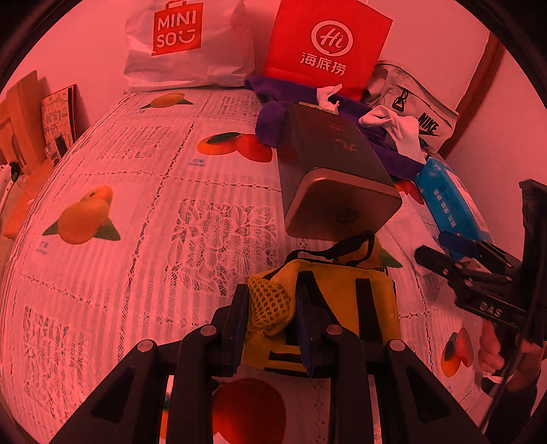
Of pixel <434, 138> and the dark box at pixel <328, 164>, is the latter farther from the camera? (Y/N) N
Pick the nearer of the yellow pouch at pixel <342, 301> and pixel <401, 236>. The yellow pouch at pixel <342, 301>
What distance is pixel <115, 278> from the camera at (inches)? About 4.4 in
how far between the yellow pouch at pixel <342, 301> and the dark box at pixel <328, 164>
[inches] About 3.5 in
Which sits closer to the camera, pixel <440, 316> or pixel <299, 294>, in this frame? Pixel <299, 294>
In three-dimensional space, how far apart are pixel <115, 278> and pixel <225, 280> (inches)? About 3.0 in
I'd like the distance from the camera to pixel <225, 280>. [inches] About 5.1 in
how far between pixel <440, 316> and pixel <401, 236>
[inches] About 3.9 in
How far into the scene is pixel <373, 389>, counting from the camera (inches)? About 4.2 in
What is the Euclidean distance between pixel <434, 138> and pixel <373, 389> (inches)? About 24.6 in
